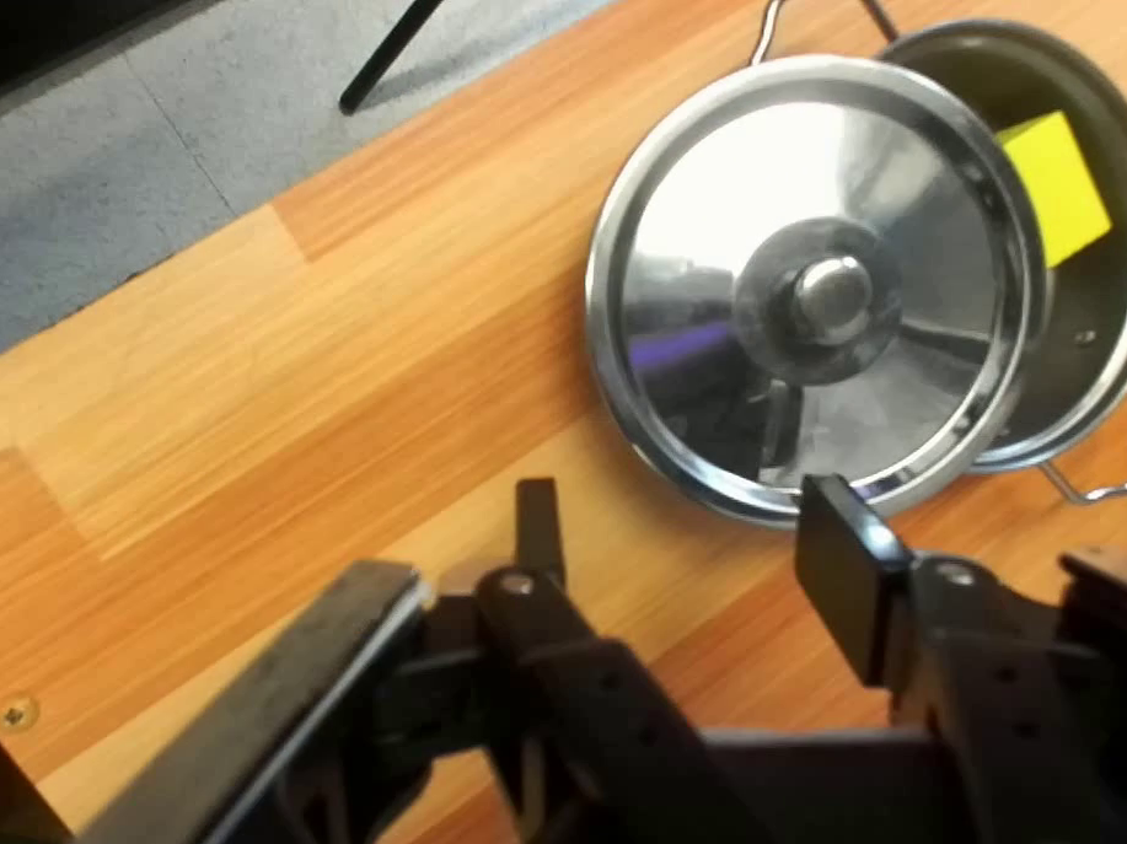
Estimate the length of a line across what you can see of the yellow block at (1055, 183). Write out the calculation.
Physical size ≈ 3.2 cm
Opposite edges: (1032, 120), (1081, 250)
Apparent size = sqrt((1081 - 1032)^2 + (250 - 120)^2) = 139 px
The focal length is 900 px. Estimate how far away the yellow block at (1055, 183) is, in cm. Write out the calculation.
Distance from the camera = focal length * physical size / apparent size = 900 * 3.2 / 139 = 20.7 cm
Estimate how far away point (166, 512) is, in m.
0.192
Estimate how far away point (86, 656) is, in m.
0.189
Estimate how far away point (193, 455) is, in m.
0.193
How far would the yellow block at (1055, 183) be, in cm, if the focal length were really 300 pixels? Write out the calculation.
Distance from the camera = focal length * physical size / apparent size = 300 * 3.2 / 139 = 6.9 cm
